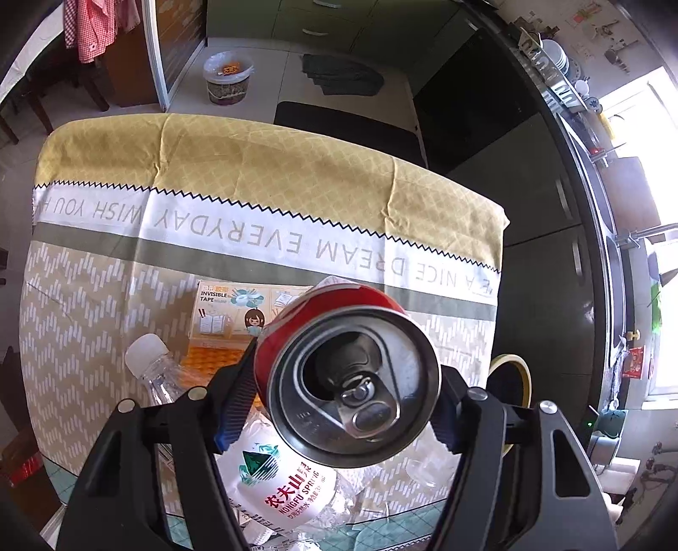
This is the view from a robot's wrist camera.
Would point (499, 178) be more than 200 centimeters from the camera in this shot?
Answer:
No.
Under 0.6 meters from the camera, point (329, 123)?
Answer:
No.
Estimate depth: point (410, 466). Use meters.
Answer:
0.242
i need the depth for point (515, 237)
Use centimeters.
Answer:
69.1
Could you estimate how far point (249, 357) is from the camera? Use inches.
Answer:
3.9
